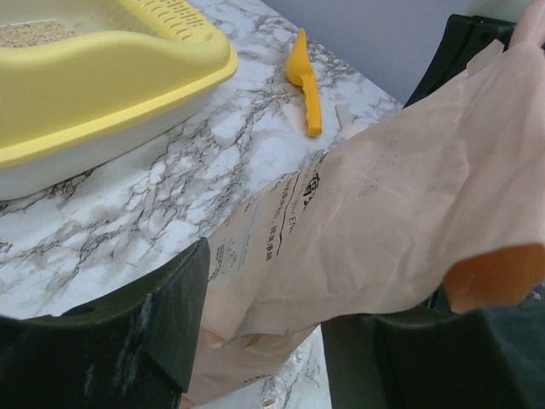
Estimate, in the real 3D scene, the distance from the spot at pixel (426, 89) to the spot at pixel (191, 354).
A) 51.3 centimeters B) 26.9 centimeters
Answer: B) 26.9 centimeters
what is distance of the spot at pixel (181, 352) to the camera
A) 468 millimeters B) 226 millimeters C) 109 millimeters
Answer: C) 109 millimeters
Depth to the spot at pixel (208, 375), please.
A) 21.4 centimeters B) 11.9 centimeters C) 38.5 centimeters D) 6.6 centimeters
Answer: A) 21.4 centimeters
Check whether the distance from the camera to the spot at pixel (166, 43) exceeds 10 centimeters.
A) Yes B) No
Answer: A) Yes
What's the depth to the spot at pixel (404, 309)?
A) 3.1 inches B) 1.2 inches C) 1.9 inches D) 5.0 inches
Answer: A) 3.1 inches
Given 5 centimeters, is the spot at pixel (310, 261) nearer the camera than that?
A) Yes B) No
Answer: B) No
